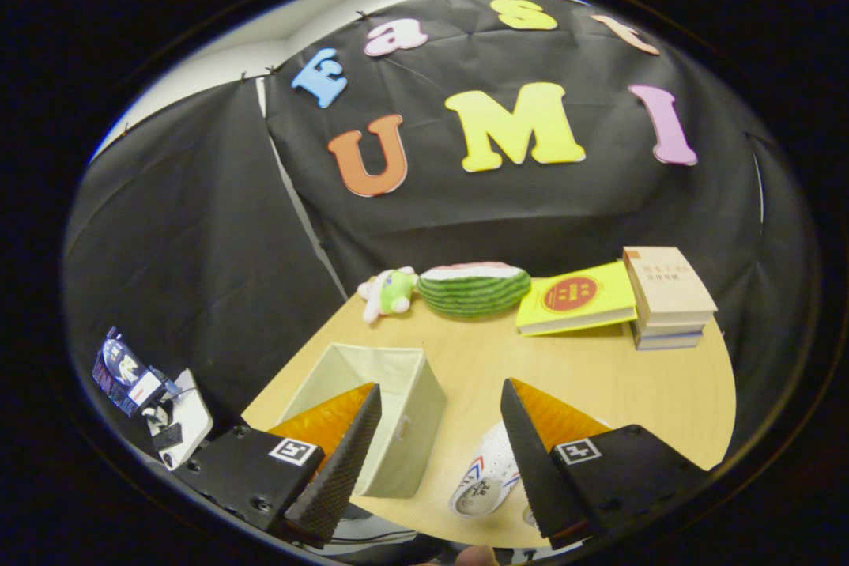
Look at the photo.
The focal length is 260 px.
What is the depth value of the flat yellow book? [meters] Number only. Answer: 0.511
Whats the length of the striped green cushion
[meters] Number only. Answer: 0.283
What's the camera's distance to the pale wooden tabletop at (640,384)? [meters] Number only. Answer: 0.355
